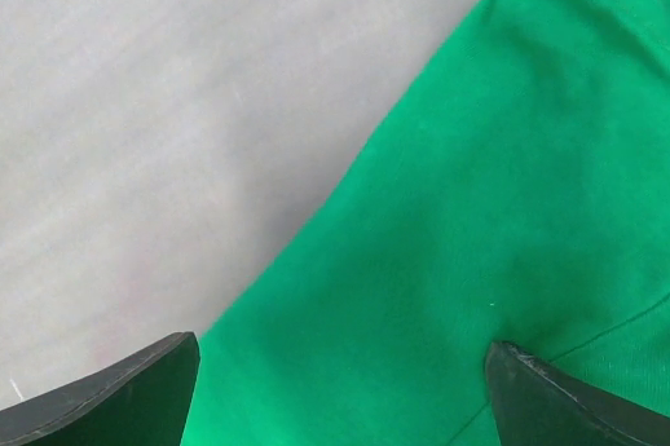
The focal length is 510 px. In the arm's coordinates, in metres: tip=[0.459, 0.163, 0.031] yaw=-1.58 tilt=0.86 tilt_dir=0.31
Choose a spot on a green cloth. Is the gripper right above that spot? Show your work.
Green cloth: at (555, 195)
Where the gripper would land: (355, 346)
Error right in the picture ≈ 0.059 m
Error up in the picture ≈ 0.045 m
Picture right, in the arm's axes = (cos(yaw), sin(yaw)) = (cos(-1.58), sin(-1.58)) = (-0.009, -1.000)
Picture up, in the arm's axes = (-sin(yaw), cos(yaw)) = (1.000, -0.009)
Move = error right * picture right + error up * picture up = 0.059 * (-0.009, -1.000) + 0.045 * (1.000, -0.009) = (0.044, -0.059) m
Target = tip + move = (0.459, 0.163) + (0.044, -0.059) = (0.503, 0.104) m
Distance to move = sqrt(0.044^2 + (-0.059)^2) = 0.074 m
Lined up (within 0.02 m)? 0.074 >= 0.02, so no
